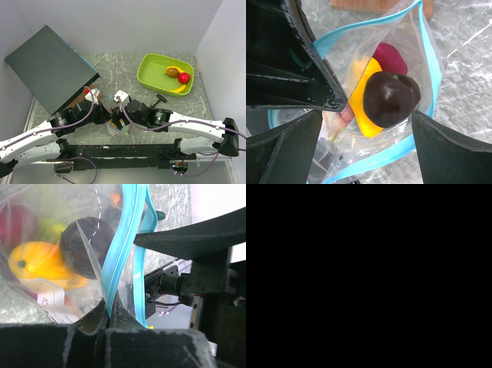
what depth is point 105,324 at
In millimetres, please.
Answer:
81
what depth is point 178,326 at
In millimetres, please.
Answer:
658
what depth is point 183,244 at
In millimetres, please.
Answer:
150
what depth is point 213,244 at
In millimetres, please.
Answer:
140
